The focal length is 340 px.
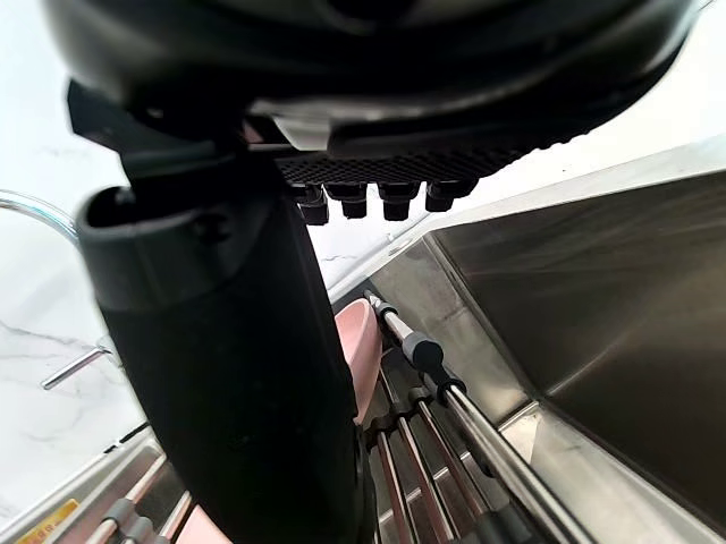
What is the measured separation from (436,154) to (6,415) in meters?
0.645

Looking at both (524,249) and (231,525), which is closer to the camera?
(231,525)

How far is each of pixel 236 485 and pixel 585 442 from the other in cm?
31.2

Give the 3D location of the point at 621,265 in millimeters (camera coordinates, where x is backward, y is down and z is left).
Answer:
(-149, -5, -108)

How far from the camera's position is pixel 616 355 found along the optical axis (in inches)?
7.52

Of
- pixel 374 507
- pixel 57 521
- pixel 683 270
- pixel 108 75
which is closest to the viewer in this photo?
pixel 108 75

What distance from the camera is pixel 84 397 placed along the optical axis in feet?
1.462

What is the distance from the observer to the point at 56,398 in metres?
0.442

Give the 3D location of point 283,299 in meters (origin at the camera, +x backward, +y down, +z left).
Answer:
(-0.054, 0.004, 0.014)

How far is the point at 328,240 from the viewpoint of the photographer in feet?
1.569

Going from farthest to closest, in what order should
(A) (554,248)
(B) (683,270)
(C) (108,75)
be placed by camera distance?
(A) (554,248) > (B) (683,270) > (C) (108,75)

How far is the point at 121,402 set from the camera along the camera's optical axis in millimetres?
450

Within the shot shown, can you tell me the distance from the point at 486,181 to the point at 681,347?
0.353 metres

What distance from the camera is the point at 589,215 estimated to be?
0.147 m

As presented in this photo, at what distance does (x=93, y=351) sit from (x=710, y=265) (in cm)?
42.7

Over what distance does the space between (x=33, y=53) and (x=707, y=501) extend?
0.760 meters

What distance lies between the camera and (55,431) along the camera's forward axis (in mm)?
444

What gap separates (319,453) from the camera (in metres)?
0.063

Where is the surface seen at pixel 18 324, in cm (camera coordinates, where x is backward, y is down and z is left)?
(-43.3, 6.0, 44.9)

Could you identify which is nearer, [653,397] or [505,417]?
[653,397]

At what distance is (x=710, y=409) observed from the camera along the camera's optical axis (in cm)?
15.6

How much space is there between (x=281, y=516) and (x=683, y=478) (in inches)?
10.17

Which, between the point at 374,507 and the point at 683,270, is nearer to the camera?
the point at 374,507
